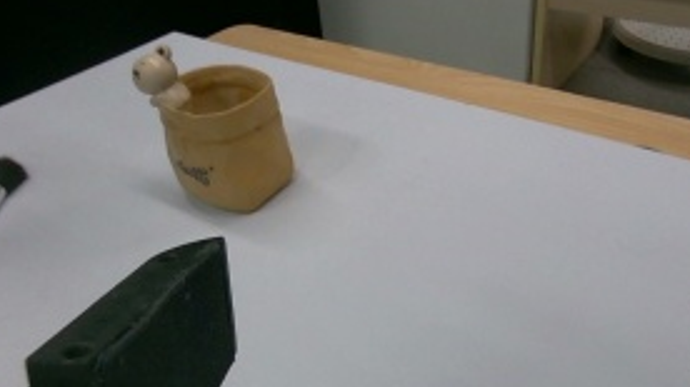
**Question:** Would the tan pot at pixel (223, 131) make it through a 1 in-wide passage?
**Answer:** nope

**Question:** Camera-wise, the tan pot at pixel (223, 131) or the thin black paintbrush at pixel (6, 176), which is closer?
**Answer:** the tan pot

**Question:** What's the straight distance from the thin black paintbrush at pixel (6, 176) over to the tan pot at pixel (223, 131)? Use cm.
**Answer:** 21.1 cm

